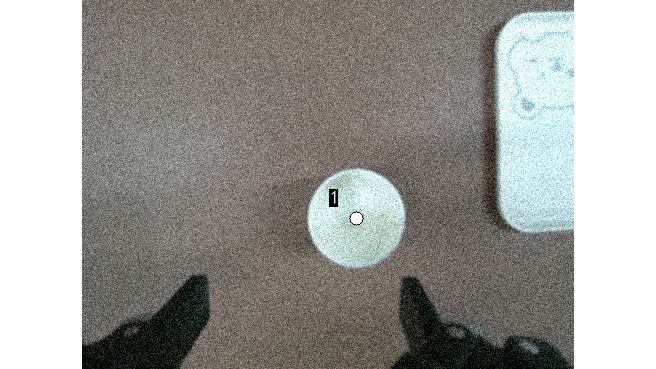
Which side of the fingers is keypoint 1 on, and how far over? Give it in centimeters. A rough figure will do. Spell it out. Right by four centimetres
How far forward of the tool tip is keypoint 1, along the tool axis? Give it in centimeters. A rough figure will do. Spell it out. Seventeen centimetres
